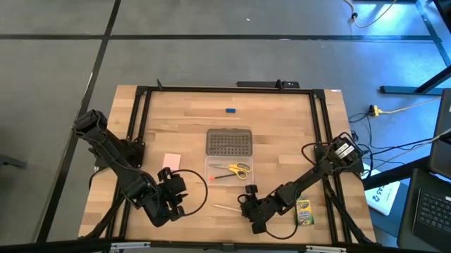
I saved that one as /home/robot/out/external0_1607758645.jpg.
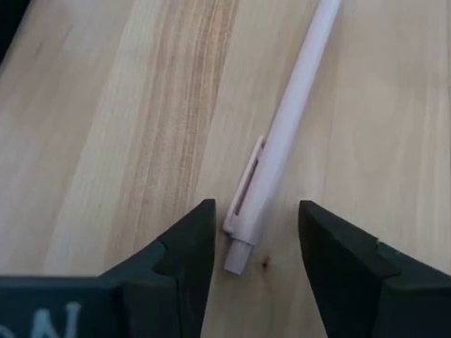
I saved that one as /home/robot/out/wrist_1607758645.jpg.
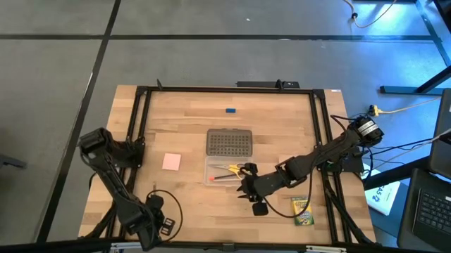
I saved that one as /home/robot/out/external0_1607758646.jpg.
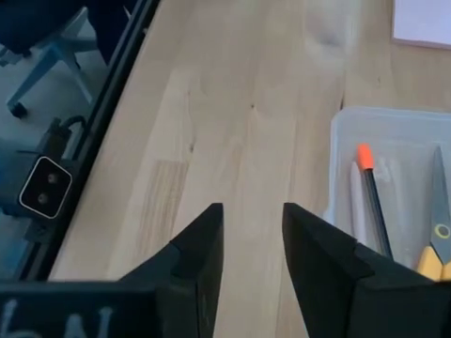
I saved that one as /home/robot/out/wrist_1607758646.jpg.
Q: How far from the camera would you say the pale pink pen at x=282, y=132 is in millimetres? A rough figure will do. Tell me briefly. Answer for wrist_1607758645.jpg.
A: About 109 millimetres from the camera.
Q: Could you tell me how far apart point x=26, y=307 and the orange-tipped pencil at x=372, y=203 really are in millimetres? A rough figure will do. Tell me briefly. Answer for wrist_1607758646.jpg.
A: roughly 249 millimetres
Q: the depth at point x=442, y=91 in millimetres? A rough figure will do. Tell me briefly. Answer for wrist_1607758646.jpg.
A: It's roughly 295 millimetres from the lens.
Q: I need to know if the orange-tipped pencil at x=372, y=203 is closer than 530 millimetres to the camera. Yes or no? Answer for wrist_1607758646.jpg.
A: yes
